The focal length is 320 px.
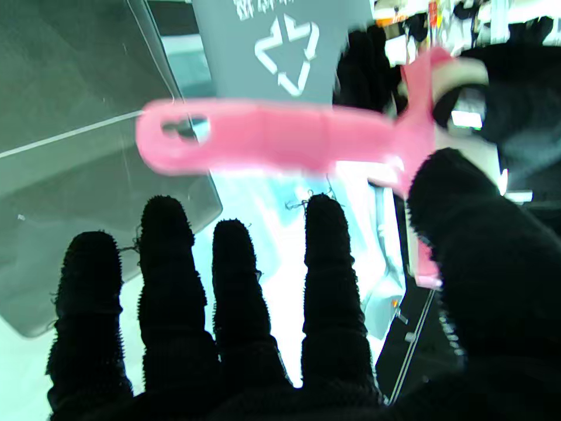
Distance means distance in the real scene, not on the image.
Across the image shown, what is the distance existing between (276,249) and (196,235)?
216 mm

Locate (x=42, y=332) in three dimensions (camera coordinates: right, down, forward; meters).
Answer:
(-0.291, 0.149, 0.378)

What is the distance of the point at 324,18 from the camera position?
1.186 ft

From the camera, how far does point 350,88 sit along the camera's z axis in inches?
7.87

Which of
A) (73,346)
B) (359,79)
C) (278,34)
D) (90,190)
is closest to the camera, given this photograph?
(73,346)

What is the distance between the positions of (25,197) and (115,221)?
10.9 centimetres

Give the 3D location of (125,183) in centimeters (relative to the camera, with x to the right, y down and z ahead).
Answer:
(-23.0, -4.0, 46.6)

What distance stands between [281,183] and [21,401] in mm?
582

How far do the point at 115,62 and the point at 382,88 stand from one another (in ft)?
1.42

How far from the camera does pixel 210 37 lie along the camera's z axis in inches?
15.38

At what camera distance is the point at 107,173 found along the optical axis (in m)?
0.45

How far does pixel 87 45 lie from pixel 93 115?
0.10m

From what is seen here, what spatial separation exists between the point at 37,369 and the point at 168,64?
486 mm

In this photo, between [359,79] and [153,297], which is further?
[359,79]

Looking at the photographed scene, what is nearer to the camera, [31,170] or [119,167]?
[31,170]

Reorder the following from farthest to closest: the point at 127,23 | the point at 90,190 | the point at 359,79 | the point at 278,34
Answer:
the point at 127,23 > the point at 90,190 > the point at 278,34 > the point at 359,79

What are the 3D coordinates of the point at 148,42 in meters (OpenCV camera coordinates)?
(-0.216, -0.273, 0.517)

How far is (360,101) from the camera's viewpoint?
7.90 inches

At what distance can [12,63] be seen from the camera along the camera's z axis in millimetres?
377

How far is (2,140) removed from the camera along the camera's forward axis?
1.199ft

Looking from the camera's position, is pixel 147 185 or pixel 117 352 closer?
pixel 117 352

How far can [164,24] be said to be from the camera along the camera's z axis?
545mm

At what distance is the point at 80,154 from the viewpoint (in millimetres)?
426
